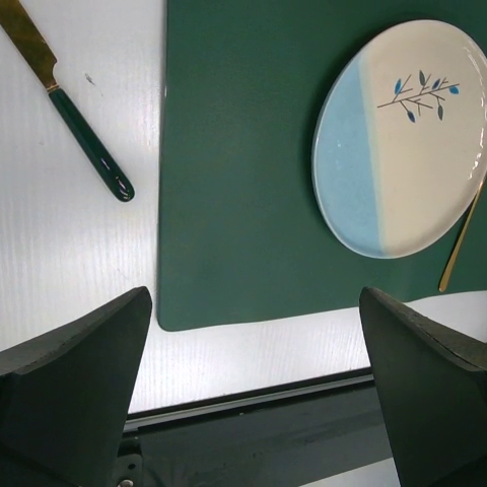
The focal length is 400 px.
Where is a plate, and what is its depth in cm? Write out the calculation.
Position in the image: (403, 137)
Endpoints: (369, 256), (440, 22)
Size in pixels = sqrt((440 - 369)^2 + (256 - 22)^2) = 245 px
True size: about 20.4 cm
Depth = focal length * true size / size in pixels = 400 * 20.4 / 245 = 33.3 cm
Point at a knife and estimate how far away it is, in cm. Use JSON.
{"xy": [68, 101], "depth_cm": 24.3}
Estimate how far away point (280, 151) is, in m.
0.316
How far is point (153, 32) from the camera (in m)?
0.252
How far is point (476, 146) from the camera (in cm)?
38.9
